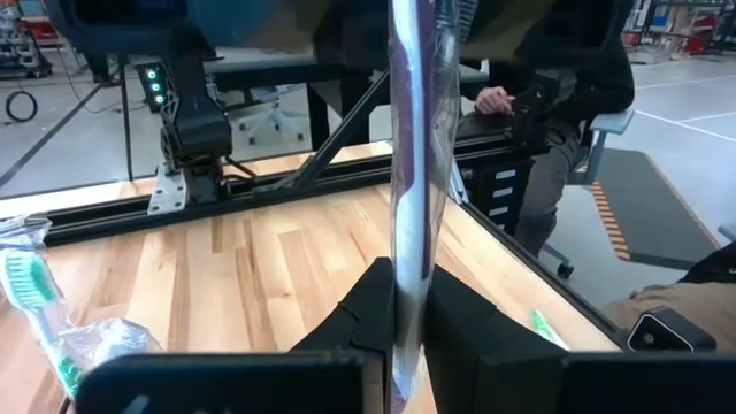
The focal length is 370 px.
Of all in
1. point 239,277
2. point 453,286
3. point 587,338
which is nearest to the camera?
point 453,286

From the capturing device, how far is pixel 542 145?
830mm

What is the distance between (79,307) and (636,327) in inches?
23.98

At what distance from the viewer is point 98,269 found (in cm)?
50.6

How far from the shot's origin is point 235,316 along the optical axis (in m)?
0.430

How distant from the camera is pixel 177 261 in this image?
521 mm

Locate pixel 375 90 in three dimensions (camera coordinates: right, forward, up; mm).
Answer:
(7, 662, 214)

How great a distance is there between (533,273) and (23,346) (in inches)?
23.61

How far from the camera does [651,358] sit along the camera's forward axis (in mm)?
36

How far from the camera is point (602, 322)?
416 mm

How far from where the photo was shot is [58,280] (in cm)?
48.7

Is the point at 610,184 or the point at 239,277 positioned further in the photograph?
the point at 610,184

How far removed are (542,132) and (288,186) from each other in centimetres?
55.5

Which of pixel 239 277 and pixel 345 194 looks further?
pixel 345 194

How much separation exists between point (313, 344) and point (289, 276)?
0.447 metres

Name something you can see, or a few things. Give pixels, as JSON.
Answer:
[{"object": "wrapped toothbrush", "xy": [411, 173]}]

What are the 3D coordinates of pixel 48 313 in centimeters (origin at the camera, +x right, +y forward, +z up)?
(-16.5, 18.9, -5.2)

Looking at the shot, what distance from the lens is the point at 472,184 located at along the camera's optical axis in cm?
82.6
